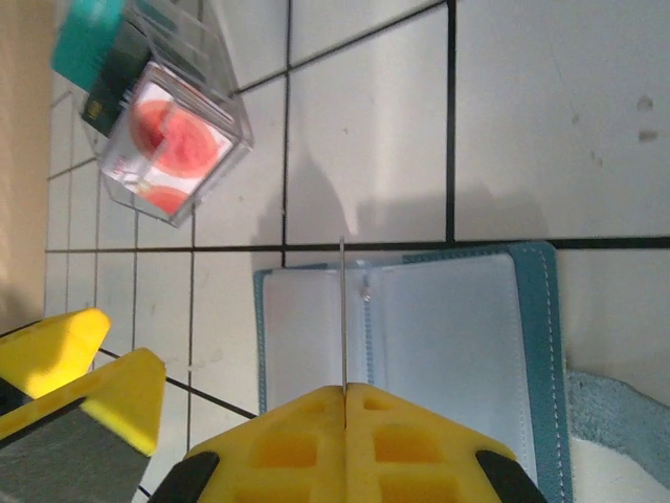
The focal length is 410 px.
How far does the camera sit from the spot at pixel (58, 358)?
roughly 23.4 cm
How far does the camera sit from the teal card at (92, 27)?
roughly 25.9 cm
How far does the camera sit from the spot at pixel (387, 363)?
roughly 17.1 cm
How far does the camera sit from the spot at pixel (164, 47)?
roughly 23.7 cm
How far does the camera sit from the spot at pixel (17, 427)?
roughly 13.6 cm
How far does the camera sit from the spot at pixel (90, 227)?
roughly 44.6 cm
